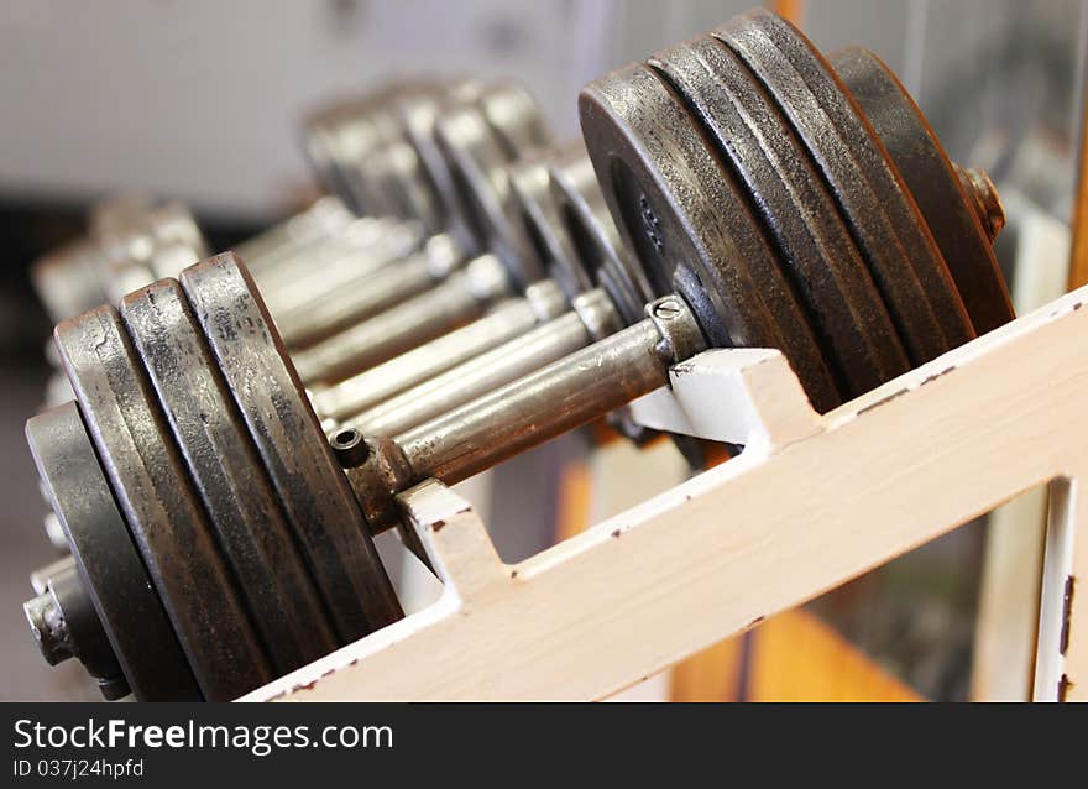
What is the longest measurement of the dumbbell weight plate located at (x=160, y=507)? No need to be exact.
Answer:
15 centimetres
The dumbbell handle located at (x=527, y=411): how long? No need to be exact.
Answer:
15 centimetres
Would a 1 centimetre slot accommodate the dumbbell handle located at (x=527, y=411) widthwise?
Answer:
no
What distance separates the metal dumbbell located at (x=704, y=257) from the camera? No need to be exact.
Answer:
61 centimetres
